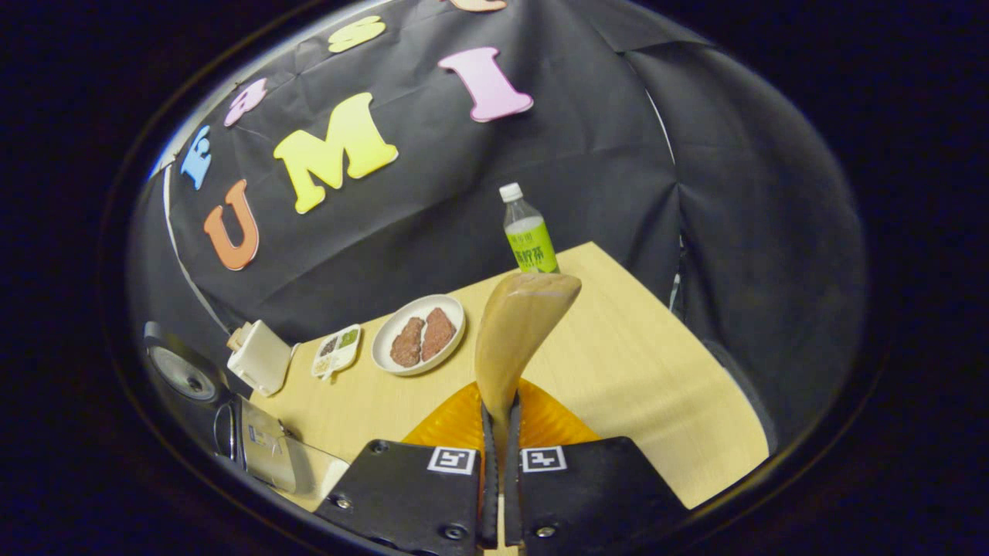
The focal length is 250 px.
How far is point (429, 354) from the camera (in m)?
0.369
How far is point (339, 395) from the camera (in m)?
0.355
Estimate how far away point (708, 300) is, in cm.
64.0
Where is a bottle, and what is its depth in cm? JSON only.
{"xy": [528, 232], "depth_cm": 32.6}
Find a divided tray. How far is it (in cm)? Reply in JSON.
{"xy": [337, 352], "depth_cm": 45.8}
